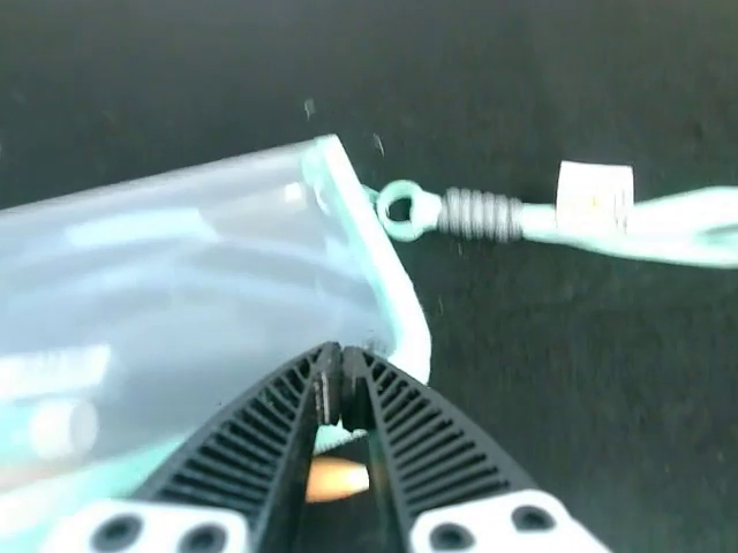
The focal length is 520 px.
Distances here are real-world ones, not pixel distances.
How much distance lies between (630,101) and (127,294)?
259mm

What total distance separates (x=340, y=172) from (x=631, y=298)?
0.138 meters

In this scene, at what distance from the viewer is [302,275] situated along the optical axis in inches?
8.40

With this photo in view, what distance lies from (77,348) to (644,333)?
21.5 cm

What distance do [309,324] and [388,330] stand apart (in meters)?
0.031

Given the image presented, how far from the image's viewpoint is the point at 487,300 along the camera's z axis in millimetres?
207

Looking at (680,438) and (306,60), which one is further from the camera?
(306,60)

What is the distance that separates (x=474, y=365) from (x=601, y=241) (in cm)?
7.8

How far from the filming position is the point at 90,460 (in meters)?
0.185

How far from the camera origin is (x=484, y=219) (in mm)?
225

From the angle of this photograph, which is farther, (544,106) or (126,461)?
(544,106)

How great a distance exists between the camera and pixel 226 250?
224mm

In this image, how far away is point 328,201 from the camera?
244 mm

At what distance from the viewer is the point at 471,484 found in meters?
0.086

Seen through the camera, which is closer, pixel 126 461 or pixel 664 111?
pixel 126 461

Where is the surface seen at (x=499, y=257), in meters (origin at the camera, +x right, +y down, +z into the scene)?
(0.050, -0.008, 0.219)

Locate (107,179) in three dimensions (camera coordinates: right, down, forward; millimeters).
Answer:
(-139, -50, 266)

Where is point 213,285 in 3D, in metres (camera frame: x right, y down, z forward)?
(-0.069, 0.003, 0.214)

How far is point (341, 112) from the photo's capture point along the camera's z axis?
28.5cm

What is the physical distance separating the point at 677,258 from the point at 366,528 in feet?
0.523

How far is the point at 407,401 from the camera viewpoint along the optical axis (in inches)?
4.42
